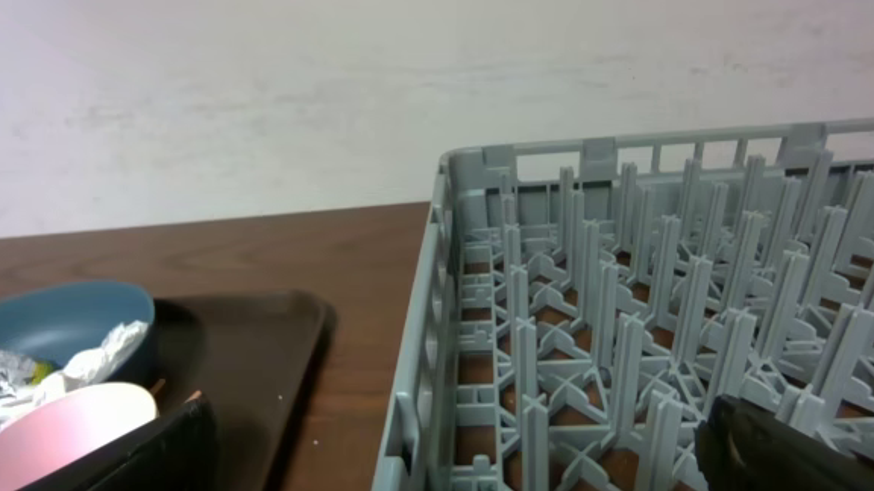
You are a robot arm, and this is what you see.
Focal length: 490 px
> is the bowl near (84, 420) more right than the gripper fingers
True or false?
False
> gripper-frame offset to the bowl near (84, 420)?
Left: 7.1 inches, down: 3.9 inches, forward: 4.4 inches
